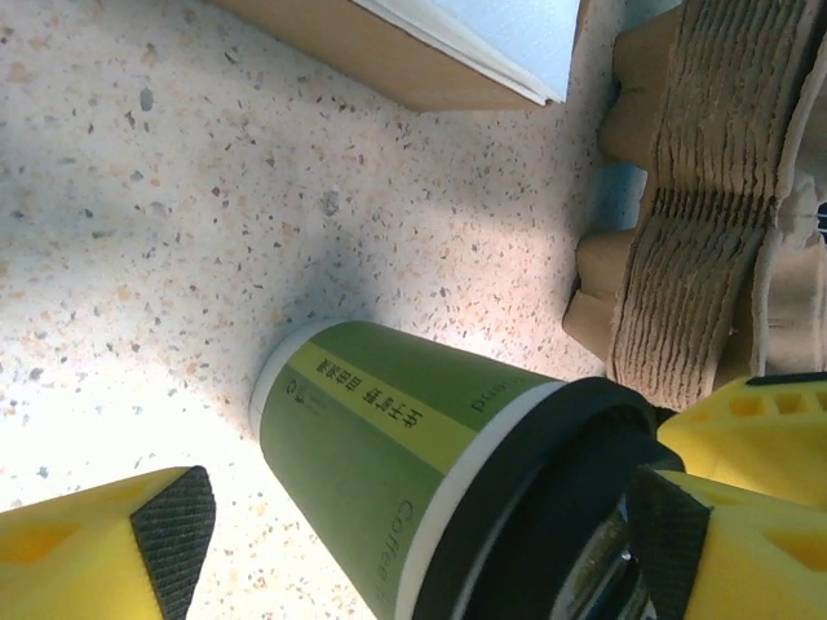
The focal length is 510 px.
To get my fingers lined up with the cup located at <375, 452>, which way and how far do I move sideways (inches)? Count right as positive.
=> -0.4
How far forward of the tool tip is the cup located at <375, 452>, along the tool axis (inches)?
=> 1.0
